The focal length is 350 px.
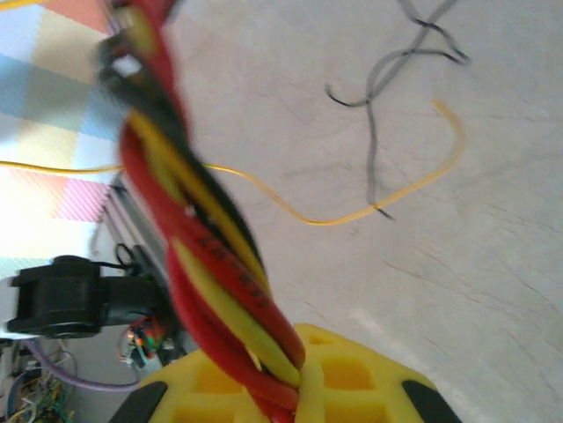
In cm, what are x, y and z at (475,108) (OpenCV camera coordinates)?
(11.4, -6.0, 19.8)

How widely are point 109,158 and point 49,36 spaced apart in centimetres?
21.6

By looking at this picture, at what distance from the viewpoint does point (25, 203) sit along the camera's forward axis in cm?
61.3

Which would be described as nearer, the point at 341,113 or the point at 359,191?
the point at 359,191

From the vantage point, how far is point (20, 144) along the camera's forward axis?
0.572 meters

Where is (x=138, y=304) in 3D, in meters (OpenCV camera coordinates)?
(-0.174, 0.115, 0.431)

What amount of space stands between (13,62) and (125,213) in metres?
0.281

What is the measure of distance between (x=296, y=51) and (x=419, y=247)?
21.3 cm

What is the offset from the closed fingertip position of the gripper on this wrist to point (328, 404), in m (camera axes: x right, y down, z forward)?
(0.007, -0.002, -0.035)

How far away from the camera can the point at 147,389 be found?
62mm

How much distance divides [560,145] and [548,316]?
3.25 inches

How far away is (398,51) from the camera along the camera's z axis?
24.0 cm

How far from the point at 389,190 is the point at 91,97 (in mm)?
582

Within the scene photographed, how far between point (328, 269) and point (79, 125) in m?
0.563

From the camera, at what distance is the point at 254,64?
1.209ft

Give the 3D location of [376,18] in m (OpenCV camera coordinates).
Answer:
(0.074, -0.146, 0.258)

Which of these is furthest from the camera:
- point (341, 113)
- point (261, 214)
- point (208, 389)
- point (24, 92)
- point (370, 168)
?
point (24, 92)

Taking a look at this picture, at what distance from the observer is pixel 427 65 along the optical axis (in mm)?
223

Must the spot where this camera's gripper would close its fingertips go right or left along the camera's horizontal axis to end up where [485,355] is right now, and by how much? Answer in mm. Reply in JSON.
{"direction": "right", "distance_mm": 107}

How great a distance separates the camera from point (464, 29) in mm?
208

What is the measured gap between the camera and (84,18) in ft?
1.816

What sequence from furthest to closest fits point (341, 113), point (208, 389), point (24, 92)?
point (24, 92)
point (341, 113)
point (208, 389)

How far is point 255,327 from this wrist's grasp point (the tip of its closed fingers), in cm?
4.5

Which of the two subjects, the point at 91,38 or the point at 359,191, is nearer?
the point at 359,191

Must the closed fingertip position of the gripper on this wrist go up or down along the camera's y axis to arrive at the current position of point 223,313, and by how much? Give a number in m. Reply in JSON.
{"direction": "up", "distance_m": 0.021}

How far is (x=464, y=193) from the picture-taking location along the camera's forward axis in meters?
0.197

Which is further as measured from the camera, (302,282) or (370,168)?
(302,282)
